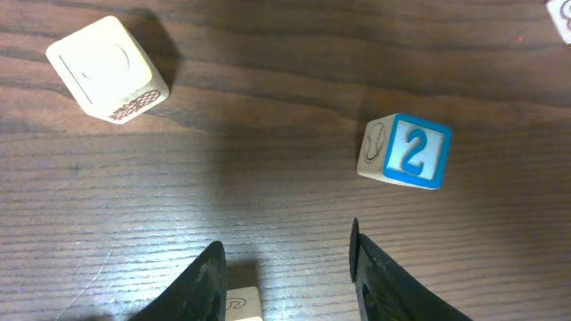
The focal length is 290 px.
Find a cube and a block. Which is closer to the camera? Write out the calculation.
Cube: at (243, 298), depth ≈ 14.1 cm
Block: at (100, 61), depth ≈ 11.1 cm
Compare the depths: 11.1 < 14.1
Answer: block
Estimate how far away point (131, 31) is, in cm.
14.2
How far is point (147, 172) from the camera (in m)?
0.14
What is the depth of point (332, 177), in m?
0.15
